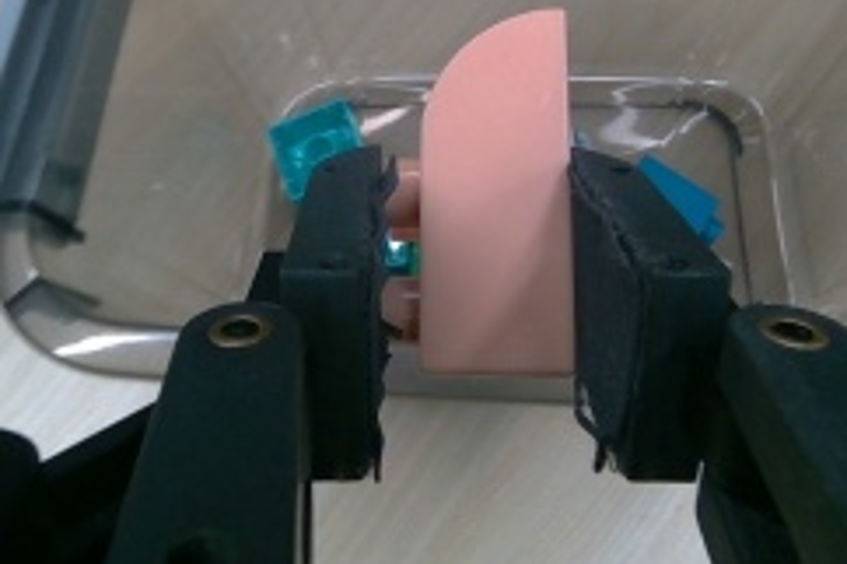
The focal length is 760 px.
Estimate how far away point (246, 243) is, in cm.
29.2
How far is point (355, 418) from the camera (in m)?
0.08
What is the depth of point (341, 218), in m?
0.09
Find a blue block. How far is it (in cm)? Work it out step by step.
Location: (309, 134)
Edge pixels: (278, 165), (360, 132)
Size in the image = √((360 − 278)² + (165 − 132)²) = 88 px
Actual size ≈ 3.3 cm
Distance from the camera = focal length × actual size / size in the image = 760 × 3.3 / 88 = 28.5 cm
